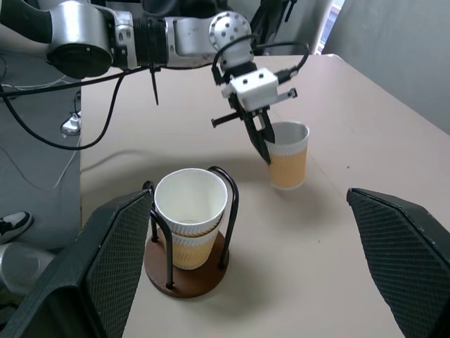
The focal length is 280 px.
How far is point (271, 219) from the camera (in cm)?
40.6
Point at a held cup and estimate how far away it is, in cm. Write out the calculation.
Pixel: (287, 154)
Edge pixels: (287, 122), (287, 189)
Size in the image = 189 - 122 = 67 px
Real size ~ 9.9 cm
Distance = focal length * real size / size in the image = 280 * 9.9 / 67 = 41.4 cm
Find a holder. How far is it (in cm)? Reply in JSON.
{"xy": [191, 283], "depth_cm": 31.8}
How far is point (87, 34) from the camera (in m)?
0.306
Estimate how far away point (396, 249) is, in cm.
7.6
